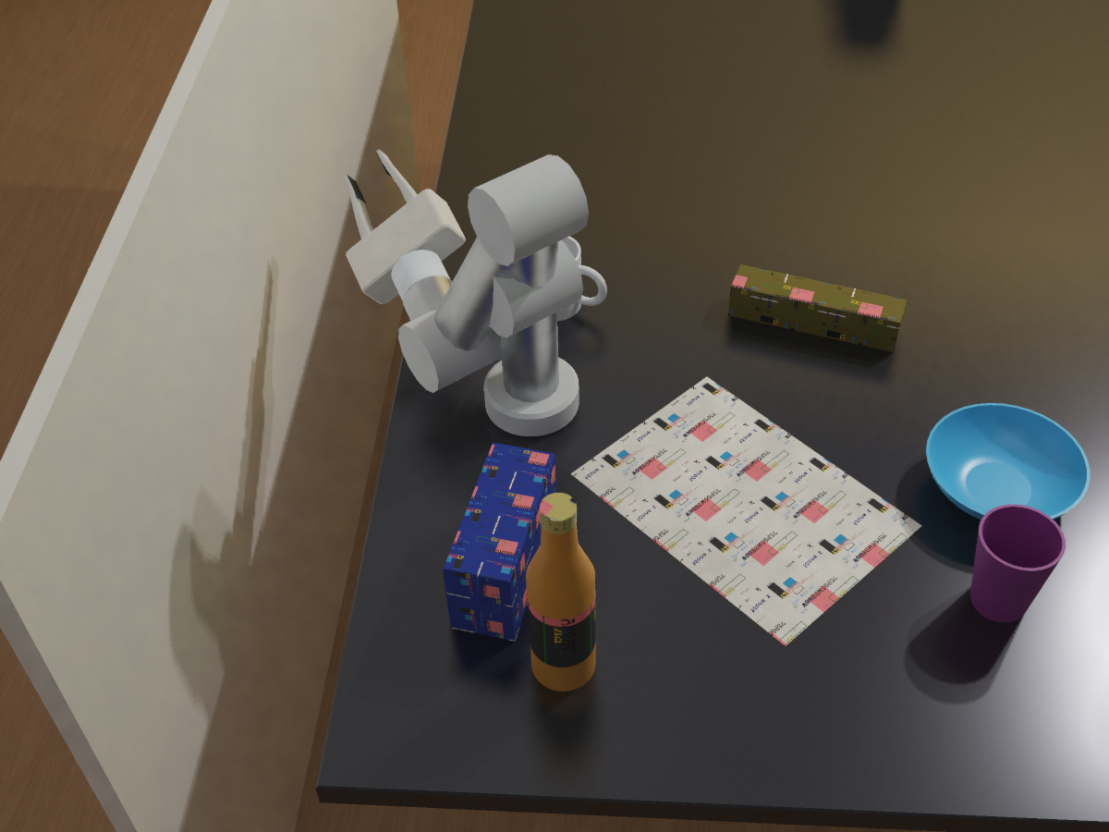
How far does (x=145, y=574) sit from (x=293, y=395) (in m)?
0.55

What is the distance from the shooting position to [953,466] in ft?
4.60

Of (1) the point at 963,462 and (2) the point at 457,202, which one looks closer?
(1) the point at 963,462

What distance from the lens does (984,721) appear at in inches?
47.42

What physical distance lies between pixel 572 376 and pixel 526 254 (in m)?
0.24

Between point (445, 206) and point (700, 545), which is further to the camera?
point (445, 206)

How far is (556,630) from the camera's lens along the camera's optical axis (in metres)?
1.17

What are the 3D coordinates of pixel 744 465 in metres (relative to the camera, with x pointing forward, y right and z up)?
(1.420, 0.201, -0.052)

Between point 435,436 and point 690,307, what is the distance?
13.97 inches

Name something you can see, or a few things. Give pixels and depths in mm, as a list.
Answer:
- bottle [561,600]: 1134 mm
- bowl [1006,460]: 1410 mm

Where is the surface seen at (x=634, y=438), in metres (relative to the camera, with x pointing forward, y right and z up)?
(1.450, 0.087, -0.025)

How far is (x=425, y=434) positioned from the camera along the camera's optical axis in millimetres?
1463

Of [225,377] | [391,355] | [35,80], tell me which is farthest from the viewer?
[35,80]

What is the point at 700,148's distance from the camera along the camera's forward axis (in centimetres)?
181.2

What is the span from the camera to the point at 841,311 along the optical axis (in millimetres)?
1516

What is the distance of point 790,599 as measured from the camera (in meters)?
1.30

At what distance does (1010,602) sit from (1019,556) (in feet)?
0.19

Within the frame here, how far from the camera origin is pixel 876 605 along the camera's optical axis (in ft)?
4.25
